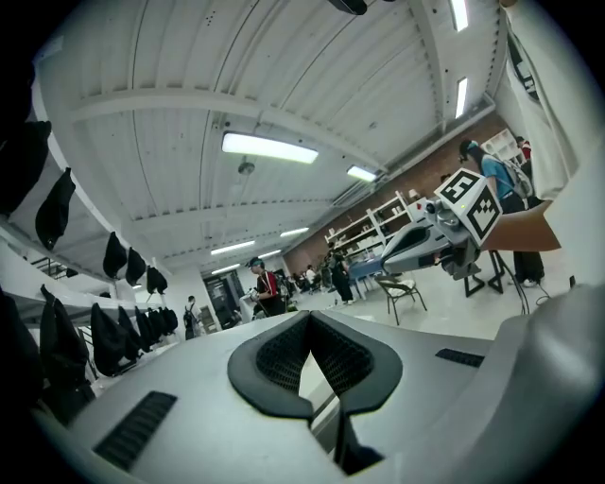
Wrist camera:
Measure the spot at [249, 124] to the spot at [400, 136], straight line. (Unit: metres) Answer: 3.12 m
Distance from camera to the spot at [400, 136]: does it exceed 1 m? Return a boolean. Answer: true
which is deeper the spot at [279, 121] or the spot at [266, 130] Answer: the spot at [266, 130]
Who's closer to the camera, the spot at [333, 179] or the spot at [249, 124]? Answer: the spot at [249, 124]
